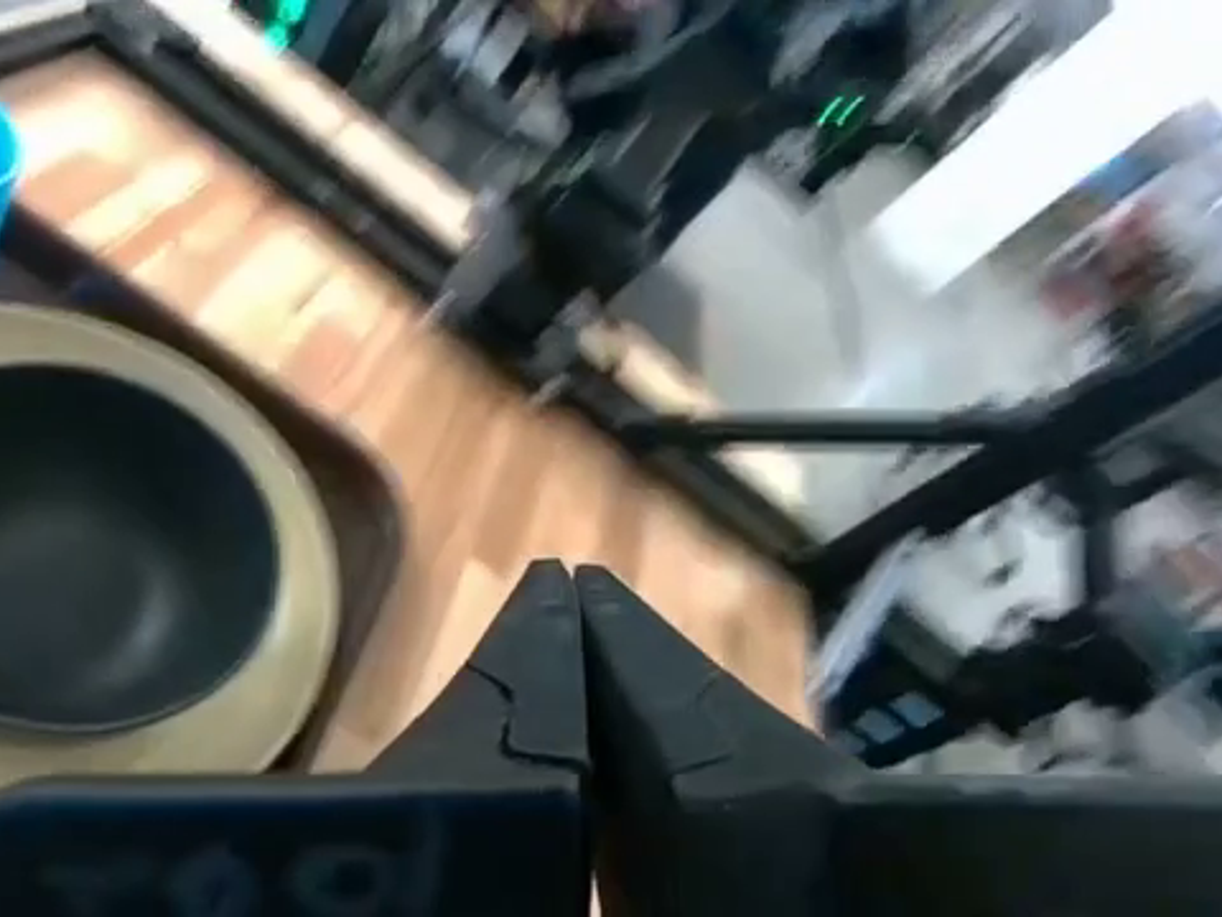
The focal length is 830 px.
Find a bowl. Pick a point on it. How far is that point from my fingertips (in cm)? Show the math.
Where the fingertips would meet: pixel (581, 608), depth ~ 11.0 cm
Bowl: pixel (49, 548), depth ~ 34.3 cm
Forward = object depth - fingertip depth = 34.3 - 11.0 = 23.3 cm
Right of the fingertips ~ -20.0 cm
Down from the fingertips ~ 1.6 cm
Distance = sqrt(forward**2 + right**2 + down**2) = sqrt(23.3**2 + (-20.0)**2 + 1.6**2) = 30.7 cm
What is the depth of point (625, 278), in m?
0.601
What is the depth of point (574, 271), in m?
0.615
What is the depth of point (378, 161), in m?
0.720
